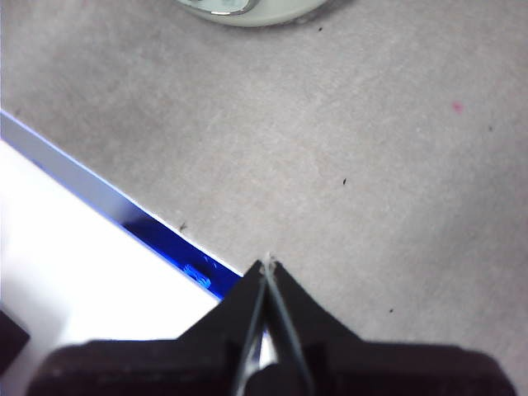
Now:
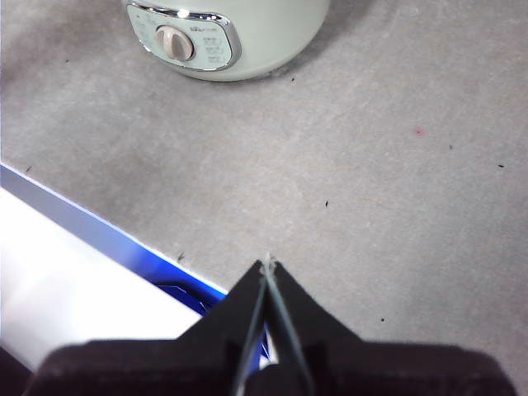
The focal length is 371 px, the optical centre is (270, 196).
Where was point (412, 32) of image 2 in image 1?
out of view
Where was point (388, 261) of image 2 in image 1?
[404, 251]
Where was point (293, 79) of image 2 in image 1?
[320, 29]
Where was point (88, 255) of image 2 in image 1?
[84, 214]
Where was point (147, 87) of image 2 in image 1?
[151, 23]
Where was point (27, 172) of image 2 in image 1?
[17, 115]
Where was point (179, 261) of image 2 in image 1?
[181, 230]
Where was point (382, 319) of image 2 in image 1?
[390, 310]
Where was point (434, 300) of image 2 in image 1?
[447, 296]
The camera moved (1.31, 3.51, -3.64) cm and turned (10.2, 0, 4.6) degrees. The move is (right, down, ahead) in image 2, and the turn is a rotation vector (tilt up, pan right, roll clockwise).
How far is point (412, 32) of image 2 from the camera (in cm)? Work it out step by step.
In image 1: out of view, so can't triangulate
Depth ≈ 45.6 cm
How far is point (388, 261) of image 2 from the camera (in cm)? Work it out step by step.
In image 1: (404, 251)
Lens distortion: small
With the camera's turn undone = (404, 251) rotated by (-10.2, 0, -4.6) degrees = (416, 309)
Parallax in y = 309 - 261 = 48 px
Pixels from centre = 309 - 196 = 113 px
Depth = (focal length * move down - pixels from centre * move ahead) / parallax = (371 * 3.51 - 113 * (-3.64)) / 48 = (1302.21 - (-411.32)) / 48 = 1713.53 / 48 = 35.7 cm
